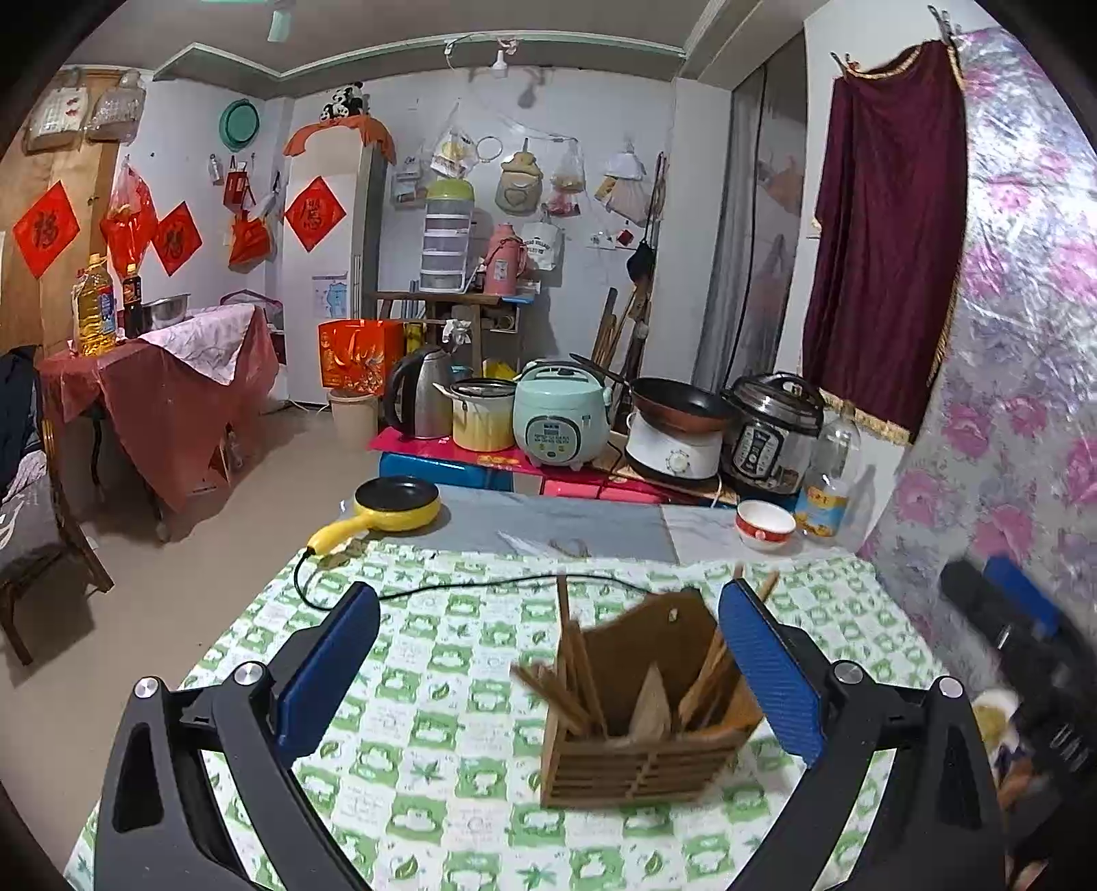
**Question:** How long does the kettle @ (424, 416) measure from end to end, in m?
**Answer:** 0.221 m

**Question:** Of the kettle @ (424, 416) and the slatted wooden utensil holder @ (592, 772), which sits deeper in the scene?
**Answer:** the kettle

